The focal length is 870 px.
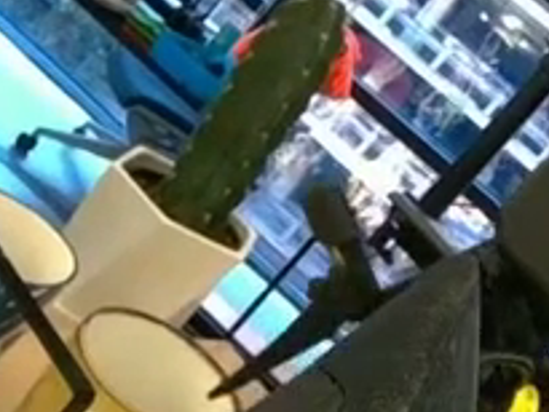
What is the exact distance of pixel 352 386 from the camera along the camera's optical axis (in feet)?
0.236

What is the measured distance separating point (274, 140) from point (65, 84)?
2832 mm

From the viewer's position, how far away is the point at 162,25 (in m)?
2.146

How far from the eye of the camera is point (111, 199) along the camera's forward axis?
0.740 metres

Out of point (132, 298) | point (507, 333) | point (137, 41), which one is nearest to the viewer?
point (507, 333)

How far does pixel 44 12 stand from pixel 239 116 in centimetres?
291.6

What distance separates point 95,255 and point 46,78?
2.814 m

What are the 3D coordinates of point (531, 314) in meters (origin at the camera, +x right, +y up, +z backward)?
(0.123, -0.053, -0.408)

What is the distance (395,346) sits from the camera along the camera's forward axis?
7.9cm

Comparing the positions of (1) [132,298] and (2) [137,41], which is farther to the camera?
(2) [137,41]

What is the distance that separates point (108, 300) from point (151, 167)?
117 millimetres

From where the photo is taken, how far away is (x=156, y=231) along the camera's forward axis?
2.345 feet

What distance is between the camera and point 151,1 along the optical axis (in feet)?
7.288

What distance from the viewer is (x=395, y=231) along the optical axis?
142.6 centimetres

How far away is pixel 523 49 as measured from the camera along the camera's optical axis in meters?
3.170

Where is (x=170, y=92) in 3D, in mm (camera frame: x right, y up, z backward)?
(-226, 263, -2100)

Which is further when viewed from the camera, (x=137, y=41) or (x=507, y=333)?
(x=137, y=41)

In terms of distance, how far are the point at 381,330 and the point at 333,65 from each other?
645mm

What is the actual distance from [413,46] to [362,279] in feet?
9.777

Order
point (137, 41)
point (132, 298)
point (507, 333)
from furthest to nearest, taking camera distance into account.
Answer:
1. point (137, 41)
2. point (132, 298)
3. point (507, 333)

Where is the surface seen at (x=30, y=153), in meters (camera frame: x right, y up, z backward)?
(-0.703, 0.165, -2.880)

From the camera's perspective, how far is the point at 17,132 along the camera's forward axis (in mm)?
2937
